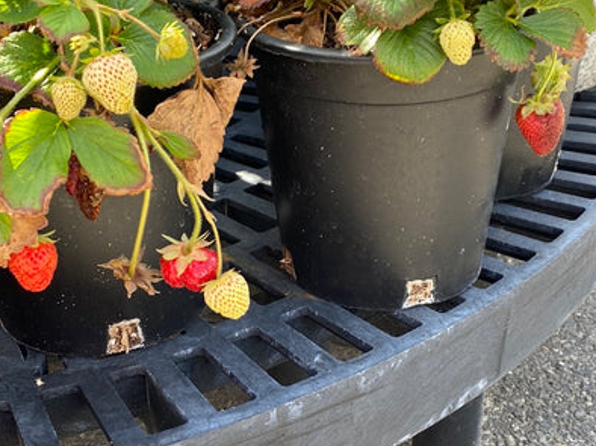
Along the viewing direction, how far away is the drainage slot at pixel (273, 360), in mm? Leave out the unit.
890
